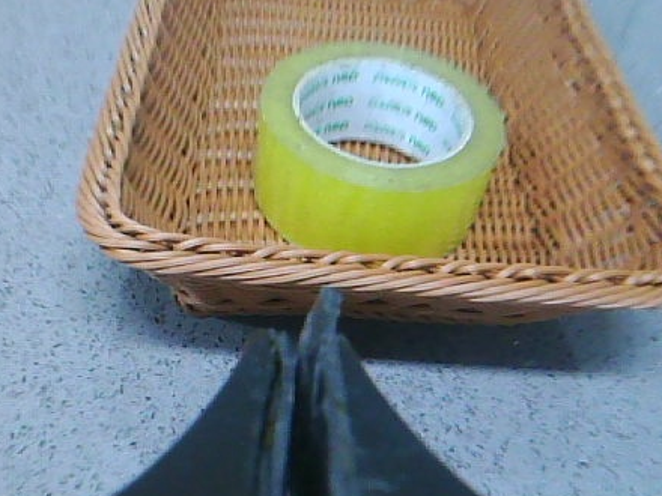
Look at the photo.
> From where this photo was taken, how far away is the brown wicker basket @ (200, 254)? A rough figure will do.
approx. 10 inches
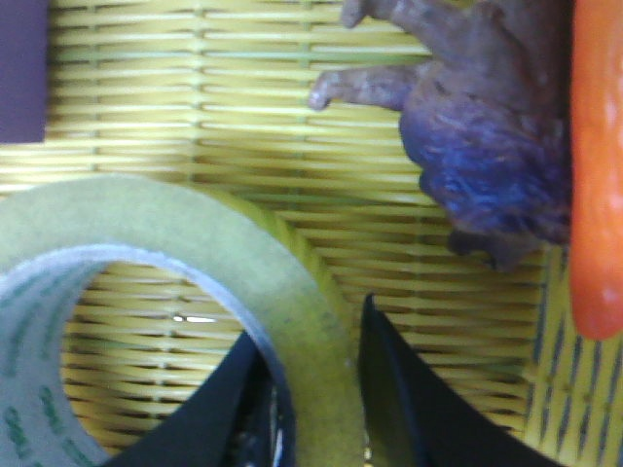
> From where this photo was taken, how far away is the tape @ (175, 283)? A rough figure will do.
approx. 6 inches
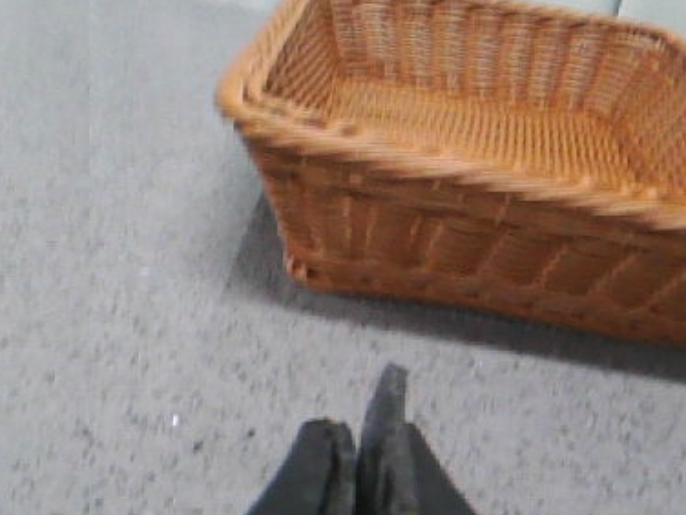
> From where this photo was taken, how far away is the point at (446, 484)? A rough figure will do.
approx. 4 inches
